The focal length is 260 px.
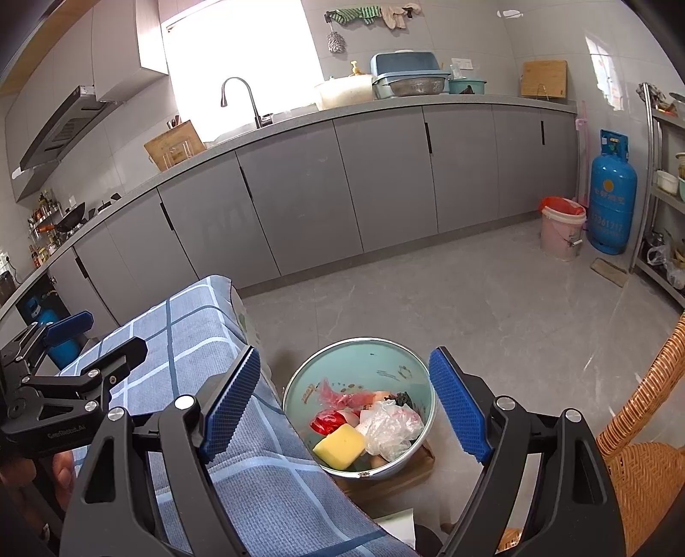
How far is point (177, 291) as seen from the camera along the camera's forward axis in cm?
124.7

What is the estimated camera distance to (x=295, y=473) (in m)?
0.202

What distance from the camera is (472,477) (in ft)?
1.455

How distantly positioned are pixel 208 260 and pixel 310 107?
1.071m

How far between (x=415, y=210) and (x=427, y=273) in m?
0.309

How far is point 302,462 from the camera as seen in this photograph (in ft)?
0.765

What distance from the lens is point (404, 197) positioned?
1.171 m

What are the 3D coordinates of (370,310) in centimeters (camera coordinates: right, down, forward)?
(11.1, 11.7, 107.3)

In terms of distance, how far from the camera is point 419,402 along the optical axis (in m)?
0.392

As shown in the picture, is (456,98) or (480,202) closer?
(456,98)

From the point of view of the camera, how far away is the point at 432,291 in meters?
1.070

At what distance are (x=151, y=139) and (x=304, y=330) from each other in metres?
1.466

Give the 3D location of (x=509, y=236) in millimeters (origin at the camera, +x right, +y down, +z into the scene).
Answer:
(933, -251, 1259)

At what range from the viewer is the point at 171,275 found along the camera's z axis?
1.190 m

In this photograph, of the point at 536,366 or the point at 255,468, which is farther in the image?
the point at 536,366

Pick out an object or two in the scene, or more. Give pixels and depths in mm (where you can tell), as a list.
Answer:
- brown wooden board (398, 480): 419 mm
- yellow rectangular sponge block (340, 446): 324 mm
- woven wicker chair (642, 450)
- grey tiled floor (471, 309): 936 mm
- crumpled clear plastic bag (391, 424)
- pale green round metal basin (364, 347): 422 mm

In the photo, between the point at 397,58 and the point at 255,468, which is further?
the point at 397,58

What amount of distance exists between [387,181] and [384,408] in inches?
39.88
